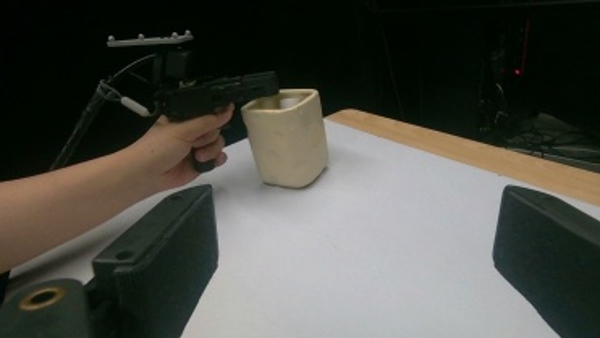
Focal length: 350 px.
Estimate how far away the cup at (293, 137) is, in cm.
44.1
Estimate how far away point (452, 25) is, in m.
1.51
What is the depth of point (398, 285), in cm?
29.4
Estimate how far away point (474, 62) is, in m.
1.53
